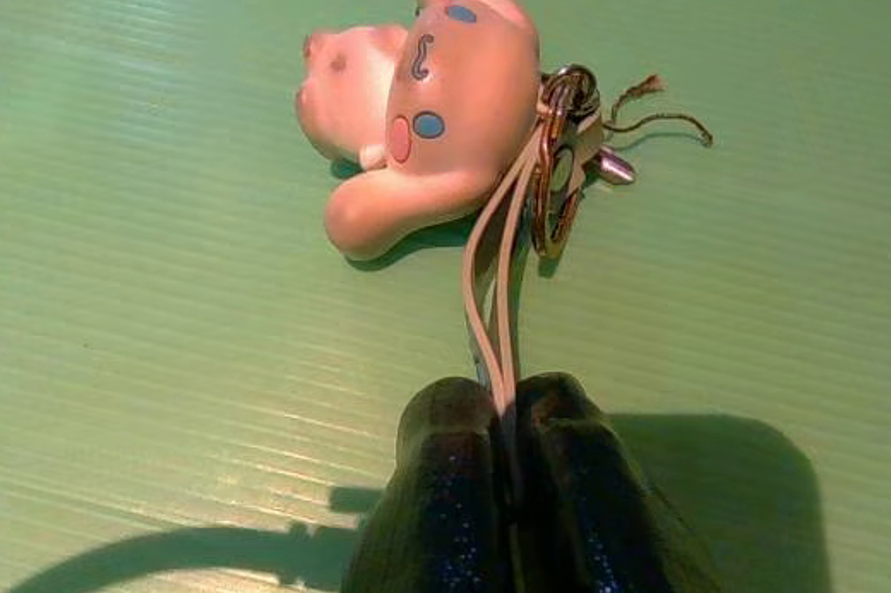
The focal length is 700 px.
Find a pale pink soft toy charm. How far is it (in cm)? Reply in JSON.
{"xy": [427, 105], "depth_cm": 10.9}
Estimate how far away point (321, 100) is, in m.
0.12
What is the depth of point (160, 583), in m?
0.11
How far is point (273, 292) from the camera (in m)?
0.13
